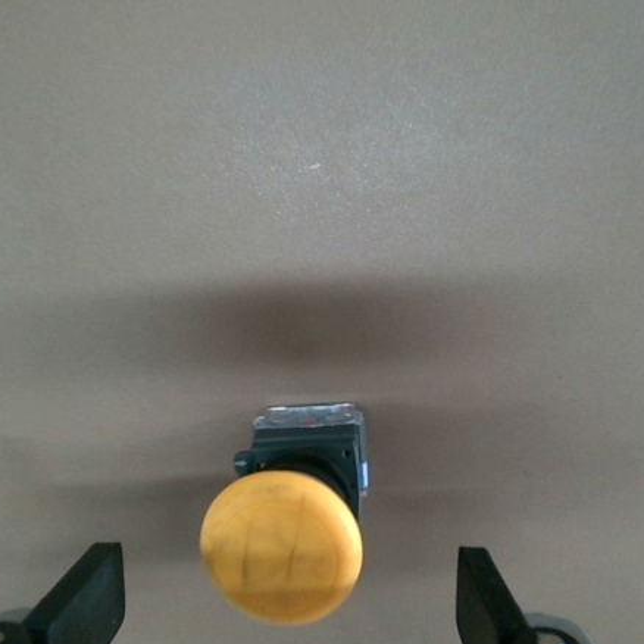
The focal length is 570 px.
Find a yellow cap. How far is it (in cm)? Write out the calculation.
Pixel: (281, 540)
Endpoints: (224, 489), (338, 604)
Apparent span = √((338 − 224)² + (604 − 489)²) = 162 px
Real span ≈ 3.8 cm
Depth = focal length × real span ÷ apparent span = 570 × 3.8 ÷ 162 = 13.4 cm
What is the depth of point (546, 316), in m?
0.200
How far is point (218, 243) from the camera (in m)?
0.196
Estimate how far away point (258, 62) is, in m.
0.185
